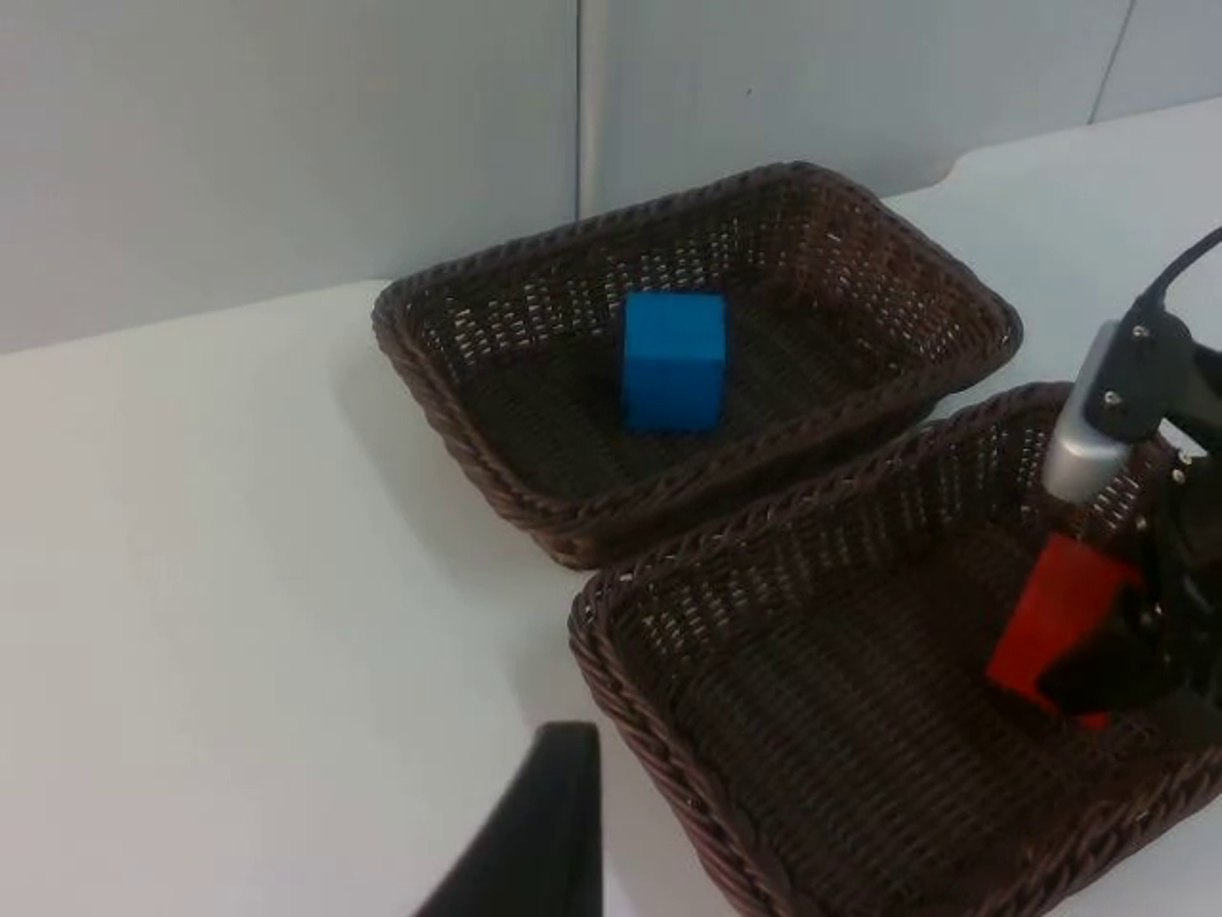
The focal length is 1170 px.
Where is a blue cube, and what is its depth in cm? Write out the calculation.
Pixel: (673, 329)
Opposite edges: (674, 293), (674, 430)
Span in pixels = 430 - 293 = 137 px
True span ≈ 6.9 cm
Distance from the camera = focal length · true span / span in pixels = 1170 · 6.9 / 137 = 58.9 cm
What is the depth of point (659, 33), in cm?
65.9
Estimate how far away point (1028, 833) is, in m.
0.445
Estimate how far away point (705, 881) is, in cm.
45.4
